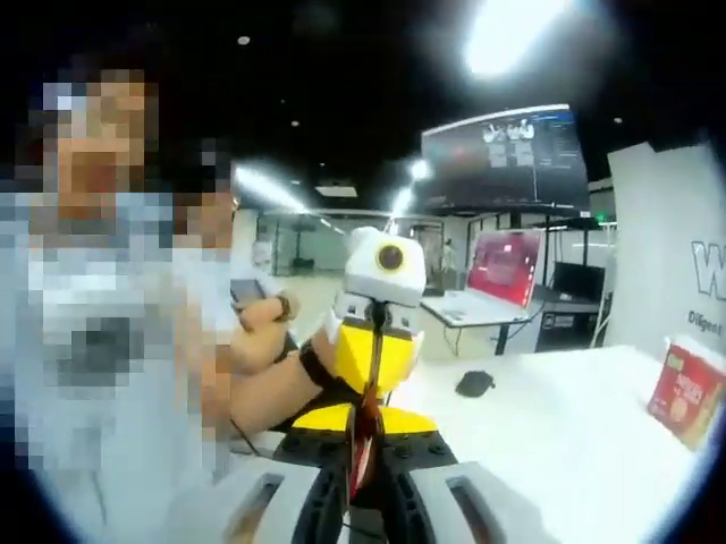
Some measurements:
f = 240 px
deeper of the surface at (450,376) and the surface at (373,258)	surface at (450,376)
viewer distance to the surface at (323,481) (centimetres)	5.2
range to the surface at (339,193) (centimetres)	435.3
